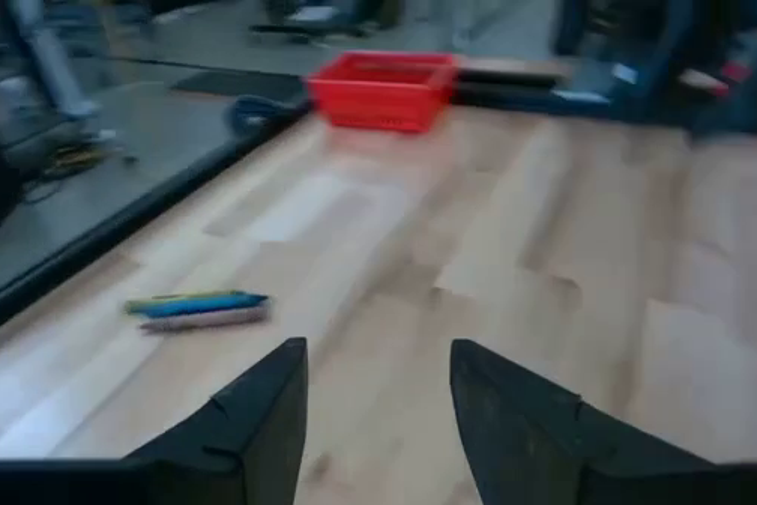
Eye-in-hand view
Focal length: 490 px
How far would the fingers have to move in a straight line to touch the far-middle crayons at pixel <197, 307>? 259 millimeters
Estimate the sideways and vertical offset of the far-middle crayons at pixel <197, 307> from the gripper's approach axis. 109 millimeters to the left; 84 millimeters down
